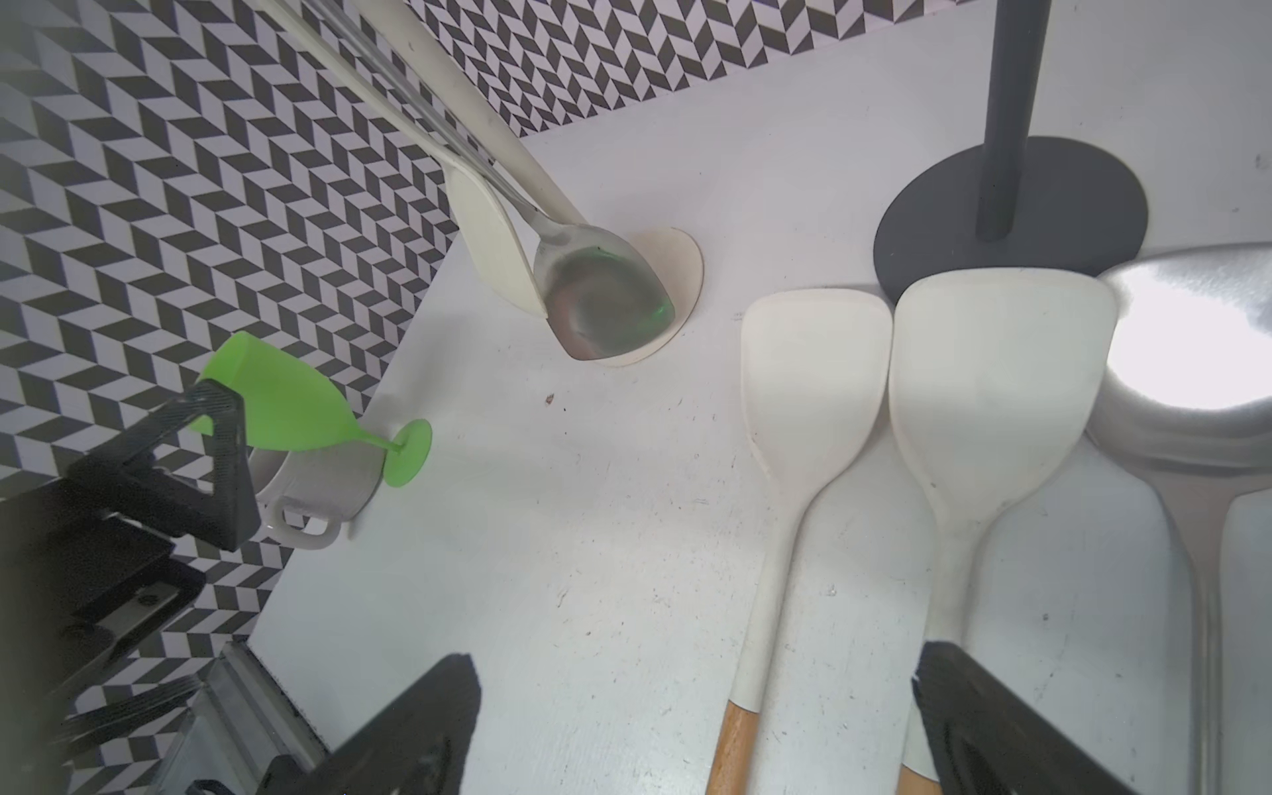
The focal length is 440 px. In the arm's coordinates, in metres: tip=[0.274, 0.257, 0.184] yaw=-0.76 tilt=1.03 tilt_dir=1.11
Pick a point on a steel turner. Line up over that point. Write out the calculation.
Steel turner: at (599, 304)
Spot straight below the gripper: (813, 671)
Error right in the picture ≈ -0.112 m
Error up in the picture ≈ 0.226 m
Picture right, in the arm's axes = (cos(yaw), sin(yaw)) = (cos(-0.76), sin(-0.76)) = (0.725, -0.689)
Picture up, in the arm's axes = (-sin(yaw), cos(yaw)) = (0.689, 0.725)
Move = error right × picture right + error up × picture up = -0.112 × (0.725, -0.689) + 0.226 × (0.689, 0.725) = (0.075, 0.241) m
Goal = tip + move = (0.274, 0.257) + (0.075, 0.241) = (0.349, 0.498) m
Length of the move = √(0.075² + 0.241²) = 0.252 m
Lined up before the move (within 0.02 m)? 0.252 ≥ 0.02, so no
